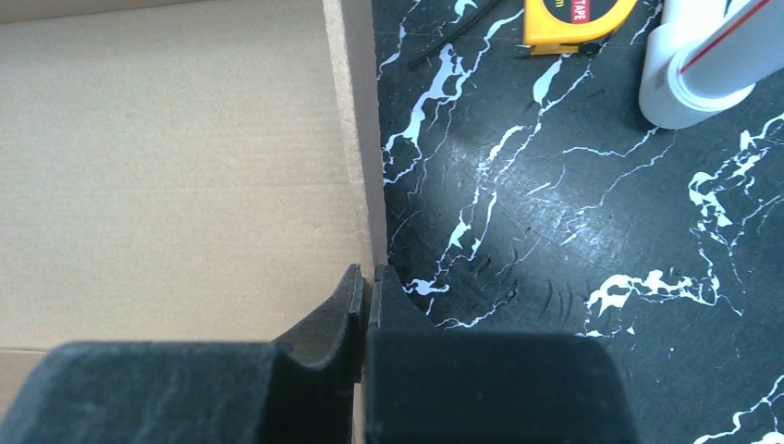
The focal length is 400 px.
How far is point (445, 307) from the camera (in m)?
0.25
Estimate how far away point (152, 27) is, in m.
0.18
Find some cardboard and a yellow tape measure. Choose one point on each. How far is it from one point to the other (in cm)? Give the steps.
Cardboard: pixel (191, 198), depth: about 19.6 cm
Yellow tape measure: pixel (564, 23), depth: about 20.9 cm
Offset across the image: about 21.1 cm
Depth offset = 20.9 - 19.6 = 1.3 cm
Distance = sqrt(offset across the image^2 + depth offset^2) = sqrt(21.1^2 + 1.3^2) = 21.1 cm
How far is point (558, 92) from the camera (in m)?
0.23
